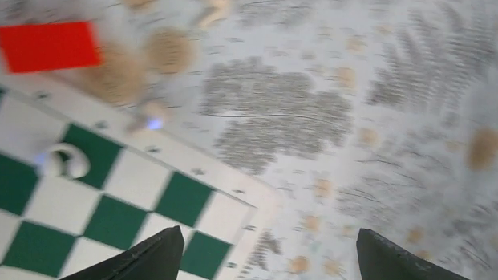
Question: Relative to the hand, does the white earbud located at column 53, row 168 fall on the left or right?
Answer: left

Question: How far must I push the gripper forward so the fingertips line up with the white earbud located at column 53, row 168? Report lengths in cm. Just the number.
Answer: 8

